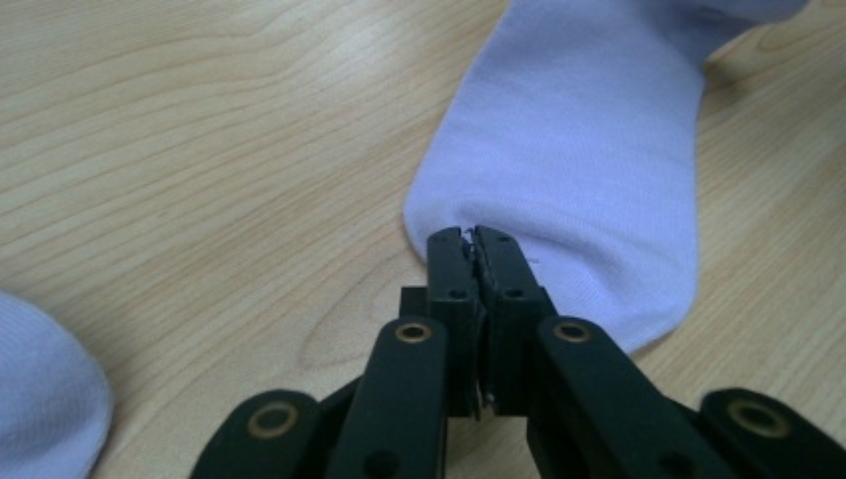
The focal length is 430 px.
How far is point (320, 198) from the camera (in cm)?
12.6
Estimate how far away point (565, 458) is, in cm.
6.4
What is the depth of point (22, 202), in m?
0.119
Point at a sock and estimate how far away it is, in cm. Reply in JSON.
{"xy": [555, 164], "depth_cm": 12.2}
